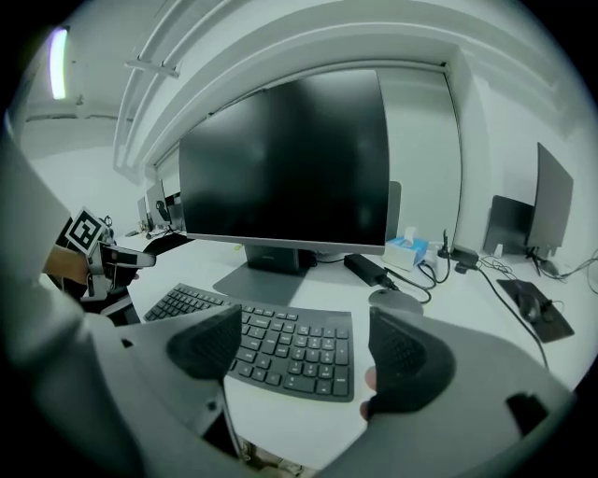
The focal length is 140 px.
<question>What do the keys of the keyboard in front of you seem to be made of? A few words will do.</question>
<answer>Dark, hard plastic</answer>
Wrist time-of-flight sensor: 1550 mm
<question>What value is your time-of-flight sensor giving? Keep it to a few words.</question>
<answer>1550 mm</answer>
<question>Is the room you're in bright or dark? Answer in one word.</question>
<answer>Bright</answer>
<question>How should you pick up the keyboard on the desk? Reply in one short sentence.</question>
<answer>Grip it gently by its edge so you don't press the keys or tug on any cable.</answer>
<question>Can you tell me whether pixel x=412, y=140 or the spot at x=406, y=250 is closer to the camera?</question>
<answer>the spot at x=406, y=250</answer>
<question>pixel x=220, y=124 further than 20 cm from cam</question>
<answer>yes</answer>
